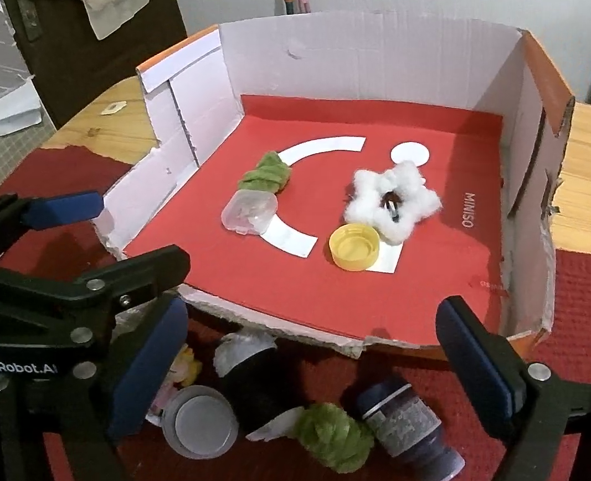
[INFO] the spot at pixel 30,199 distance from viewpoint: 0.16 metres
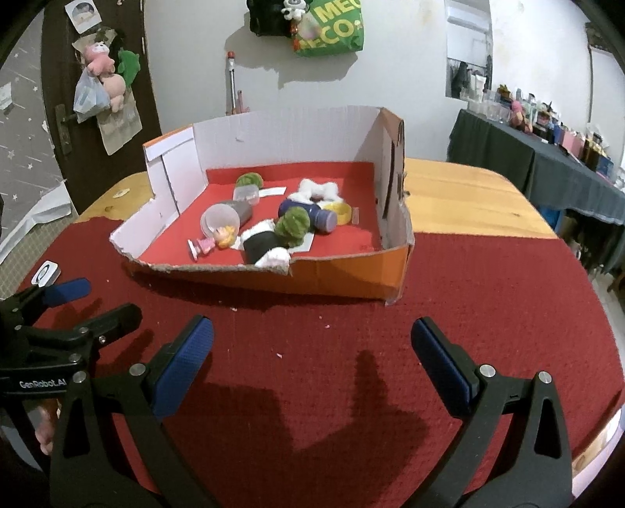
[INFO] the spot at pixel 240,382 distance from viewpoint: 0.13 metres
